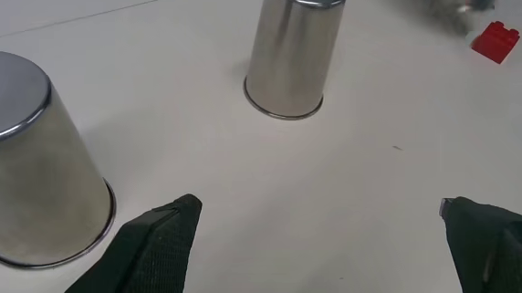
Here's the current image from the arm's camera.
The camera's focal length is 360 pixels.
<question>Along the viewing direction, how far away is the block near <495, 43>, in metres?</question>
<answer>Approx. 0.346 m</answer>
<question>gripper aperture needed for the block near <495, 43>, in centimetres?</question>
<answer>Approx. 3.2 cm</answer>
